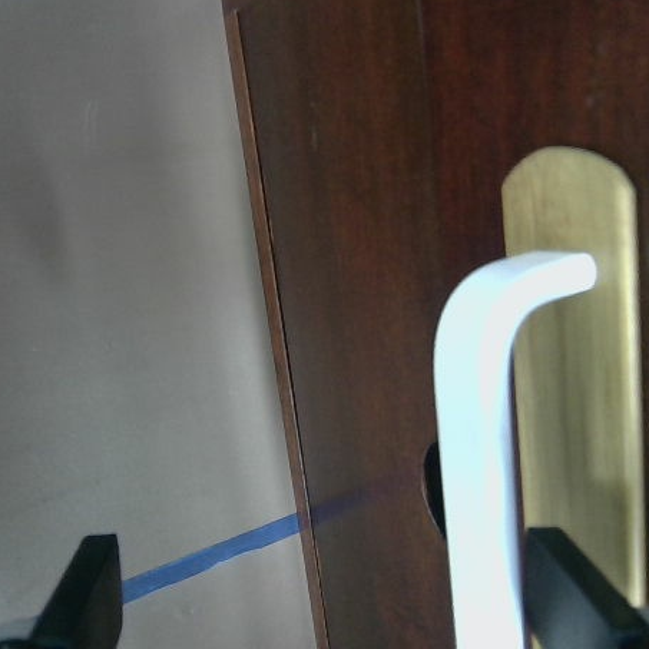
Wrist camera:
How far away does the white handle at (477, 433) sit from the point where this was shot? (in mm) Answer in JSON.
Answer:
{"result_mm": 128}
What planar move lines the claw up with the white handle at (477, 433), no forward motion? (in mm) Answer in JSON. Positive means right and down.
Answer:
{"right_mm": 28, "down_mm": -37}
